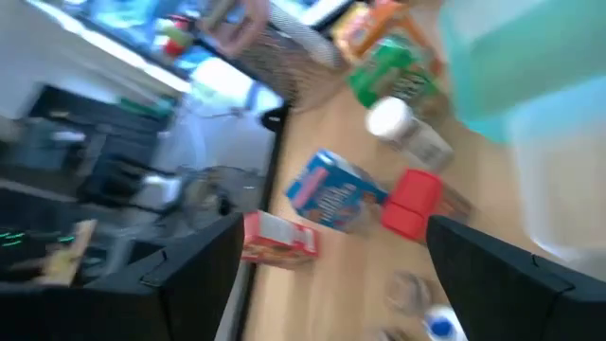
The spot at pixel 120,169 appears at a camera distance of 3.35 metres.
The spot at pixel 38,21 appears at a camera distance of 3.33 metres.
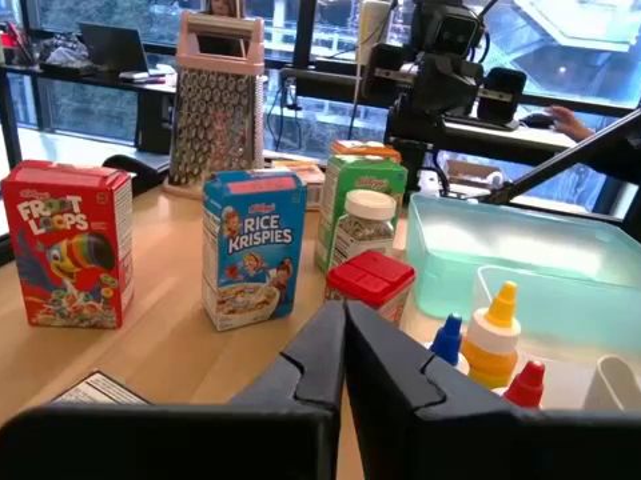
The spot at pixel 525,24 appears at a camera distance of 3.11 metres.
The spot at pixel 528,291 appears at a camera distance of 0.39 metres.
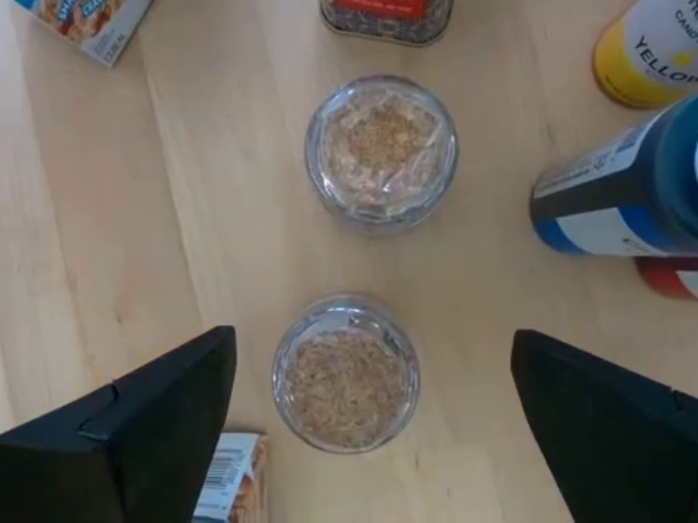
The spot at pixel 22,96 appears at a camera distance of 0.18 metres.
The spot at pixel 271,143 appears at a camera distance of 0.17 metres.
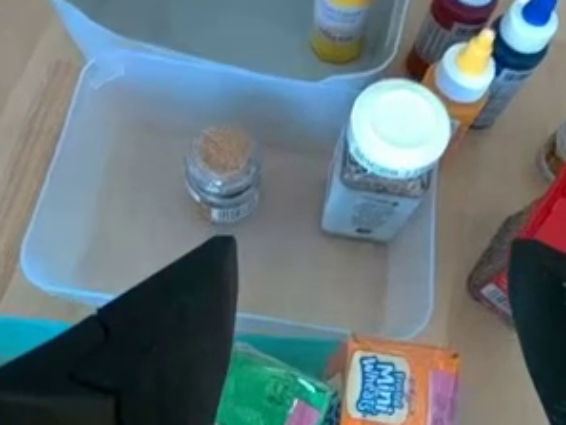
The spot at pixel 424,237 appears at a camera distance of 0.30 metres.
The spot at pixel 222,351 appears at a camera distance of 0.10 metres.
